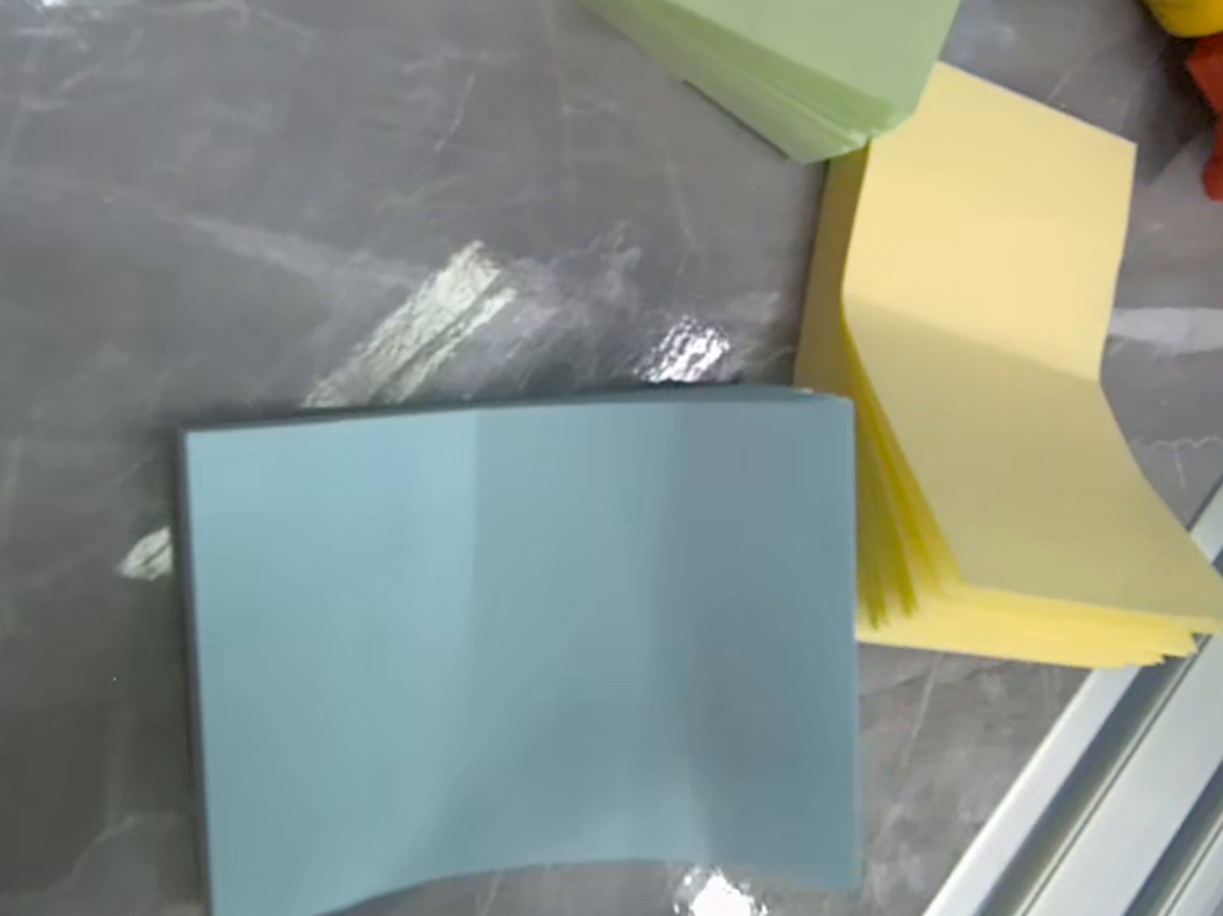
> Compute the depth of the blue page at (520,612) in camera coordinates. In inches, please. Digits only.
5.2
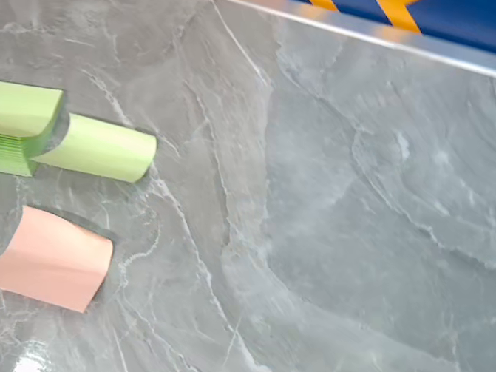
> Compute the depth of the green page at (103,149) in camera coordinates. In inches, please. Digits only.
15.3
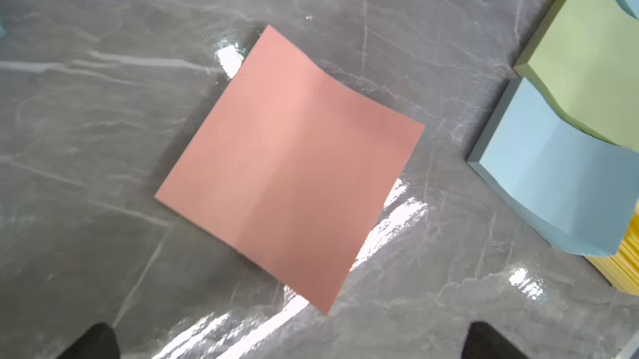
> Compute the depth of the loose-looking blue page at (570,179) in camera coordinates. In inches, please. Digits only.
7.3
